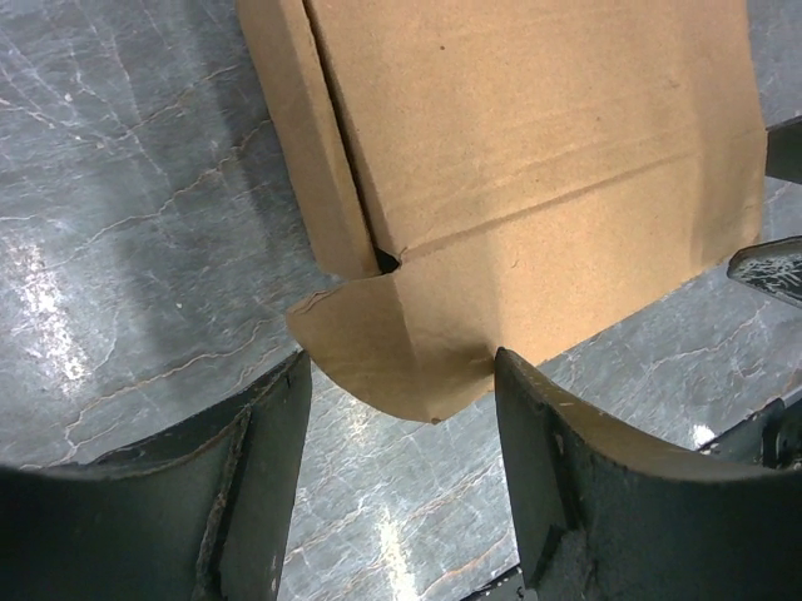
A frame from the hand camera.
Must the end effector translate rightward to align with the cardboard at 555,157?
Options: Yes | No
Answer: Yes
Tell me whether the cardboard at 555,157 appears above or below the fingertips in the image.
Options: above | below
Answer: above
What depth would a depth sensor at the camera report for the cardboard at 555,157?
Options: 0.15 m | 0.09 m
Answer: 0.15 m
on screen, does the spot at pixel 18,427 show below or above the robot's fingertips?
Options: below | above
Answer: below
